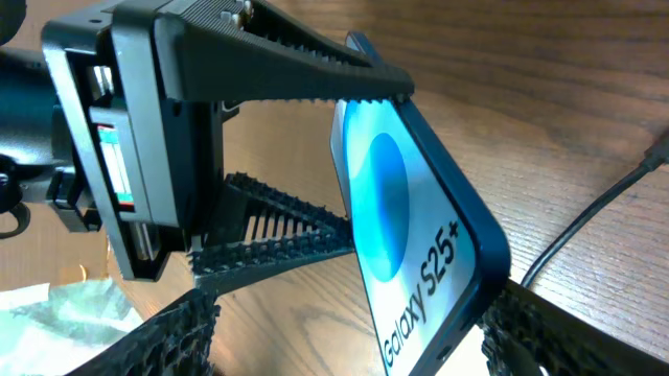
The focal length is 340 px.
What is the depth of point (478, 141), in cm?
22.9
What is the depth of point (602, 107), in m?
0.19
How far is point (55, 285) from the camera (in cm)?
70.6
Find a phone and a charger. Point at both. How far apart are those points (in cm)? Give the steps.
Phone: at (418, 209), depth ≈ 9.8 cm
Charger: at (593, 210), depth ≈ 16.9 cm
Gap across the image ≈ 10.6 cm
Depth gap = 16.9 − 9.8 = 7.1 cm
Distance = √(gap across the image² + depth gap²) = √(10.6² + 7.1²) = 12.8 cm
